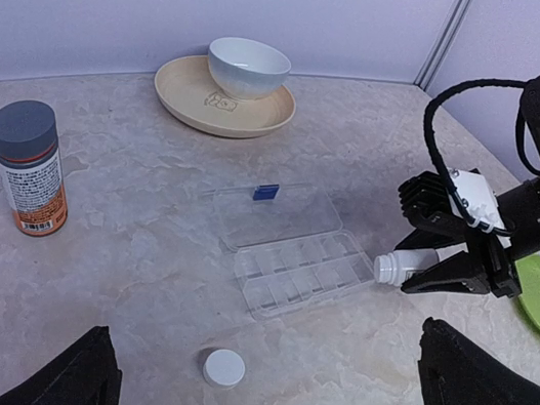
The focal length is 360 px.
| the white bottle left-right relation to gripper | Right |
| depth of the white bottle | 0.30 meters |
